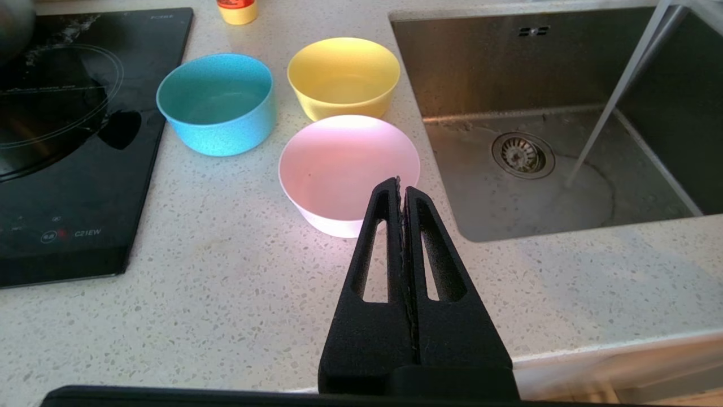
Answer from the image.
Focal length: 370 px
Question: Do you think the point at (x=221, y=27) or the point at (x=650, y=102) is closer to the camera?
Answer: the point at (x=221, y=27)

Question: If you stretched a string from the point at (x=221, y=27) straight to the point at (x=650, y=102), how long would it be?
Answer: 30.1 inches

Question: how far is the point at (x=586, y=320) from the point at (x=629, y=353) in real life
Answer: 2.0 inches

Question: In this picture, how far from the camera is the point at (x=629, y=353)?
Answer: 11.7 inches

Question: what is distance of the point at (x=256, y=178) to the camera
Answer: 14.5 inches

Question: what depth is the point at (x=586, y=320) at
Answer: 11.3 inches

Question: Compute the norm of the vector from the point at (x=584, y=333) to the point at (x=256, y=178).
Answer: 12.5 inches

Question: Tell me the distance from the viewpoint to the point at (x=584, y=333).
Answer: 11.1 inches

